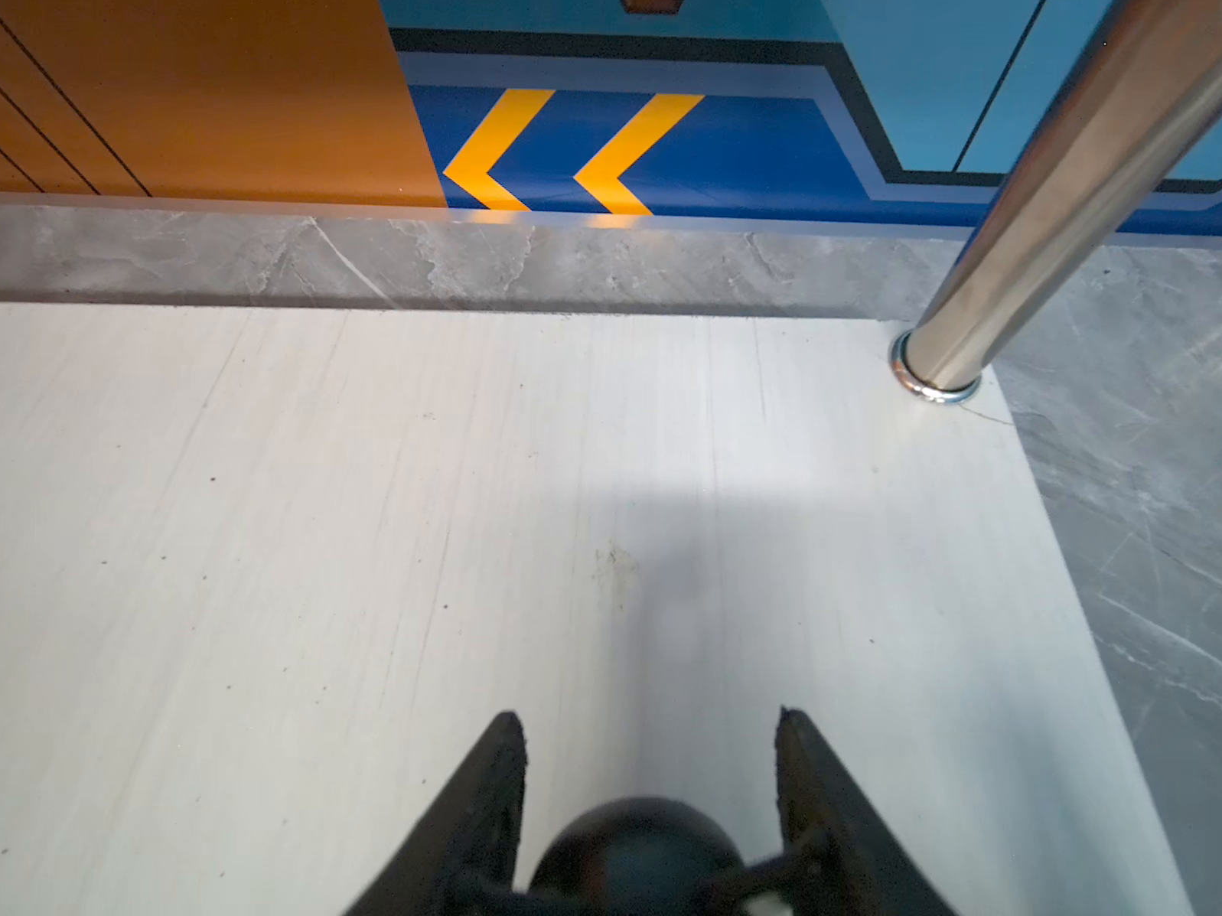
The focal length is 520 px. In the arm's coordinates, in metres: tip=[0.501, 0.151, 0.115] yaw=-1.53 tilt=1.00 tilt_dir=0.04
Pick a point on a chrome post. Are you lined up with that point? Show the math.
Chrome post: at (1174, 57)
Where the gripper would land if lowered vertically: (644, 743)
Error right in the image ~ 0.102 m
Error up in the image ~ 0.105 m
Image right, in the arm's axes = (cos(yaw), sin(yaw)) = (cos(-1.53), sin(-1.53)) = (0.041, -0.999)
Image up, in the arm's axes = (-sin(yaw), cos(yaw)) = (0.999, 0.041)
Move = error right * image right + error up * image up = 0.102 * (0.041, -0.999) + 0.105 * (0.999, 0.041) = (0.109, -0.098) m
Target = tip + move = (0.501, 0.151) + (0.109, -0.098) = (0.610, 0.053) m
Distance to move = sqrt(0.109**2 + (-0.098)**2) = 0.147 m
Lined up (within 0.02 m)? 0.147 >= 0.02, so no
